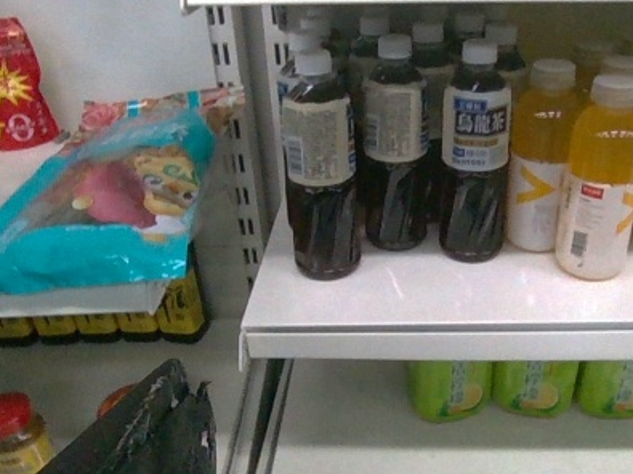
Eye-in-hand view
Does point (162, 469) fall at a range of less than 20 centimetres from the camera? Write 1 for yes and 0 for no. 1
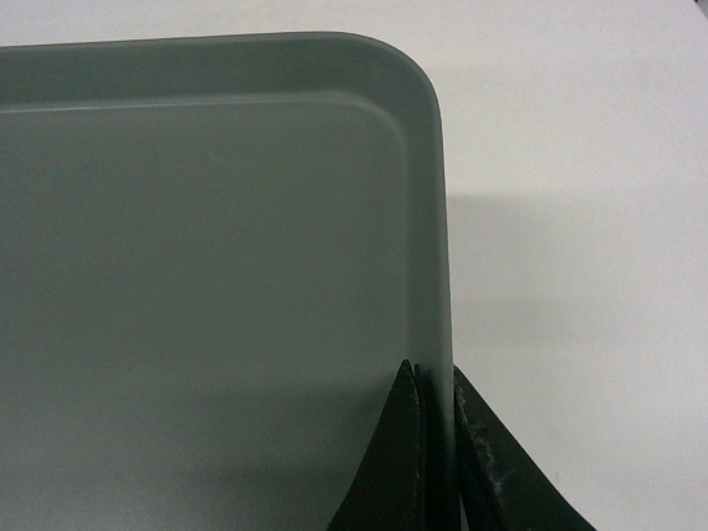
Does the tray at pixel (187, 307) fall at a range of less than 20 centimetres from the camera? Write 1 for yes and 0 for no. 1
